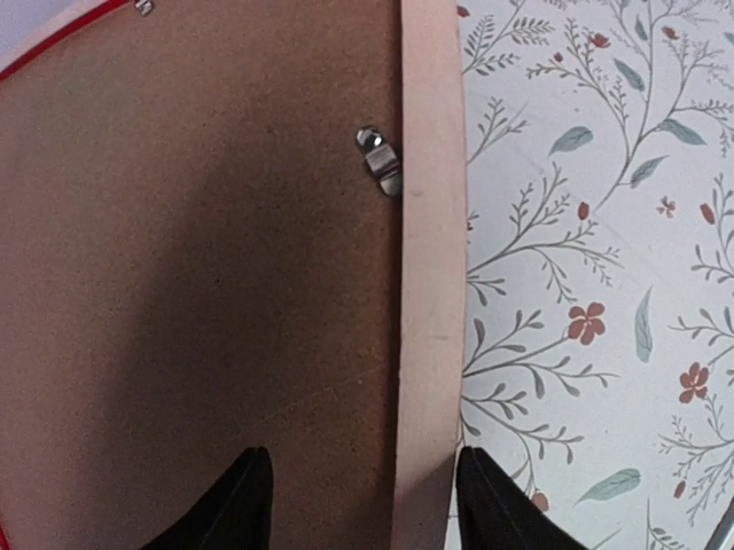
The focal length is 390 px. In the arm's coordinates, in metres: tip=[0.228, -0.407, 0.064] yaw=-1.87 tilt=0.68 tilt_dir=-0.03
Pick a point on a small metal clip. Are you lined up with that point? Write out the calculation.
Small metal clip: pixel (383, 163)
Spot straight below the gripper: (382, 445)
Gap right in the picture ~ 0.002 m
Gap up in the picture ~ 0.094 m
Picture right, in the arm's axes = (cos(yaw), sin(yaw)) = (cos(-1.87), sin(-1.87)) = (-0.295, -0.956)
Picture up, in the arm's axes = (-sin(yaw), cos(yaw)) = (0.956, -0.295)
Move = gap right * picture right + gap up * picture up = 0.002 * (-0.295, -0.956) + 0.094 * (0.956, -0.295) = (0.089, -0.030) m
Goal = tip + move = (0.228, -0.407) + (0.089, -0.030) = (0.317, -0.437) m
Length of the move = sqrt(0.089**2 + (-0.030)**2) = 0.094 m
Lined up (within 0.02 m)? 0.094 >= 0.02, so no
